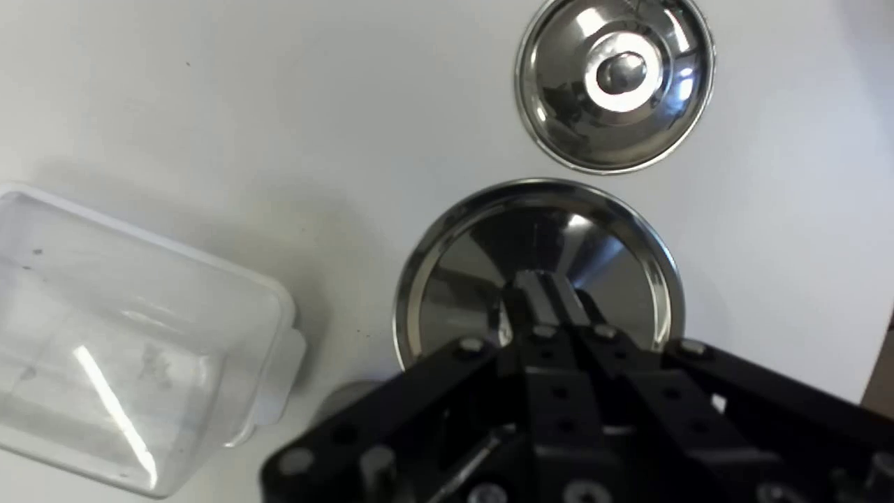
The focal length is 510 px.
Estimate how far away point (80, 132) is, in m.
0.263
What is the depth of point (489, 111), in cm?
25.4
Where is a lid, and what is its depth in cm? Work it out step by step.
Location: (616, 54)
Edges: (516, 86), (711, 86)
Span in pixels = 711 − 516 = 195 px
Physical span ≈ 9.3 cm
Distance from the camera = focal length × physical span / span in pixels = 510 × 9.3 / 195 = 24.3 cm
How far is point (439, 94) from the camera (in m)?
0.253
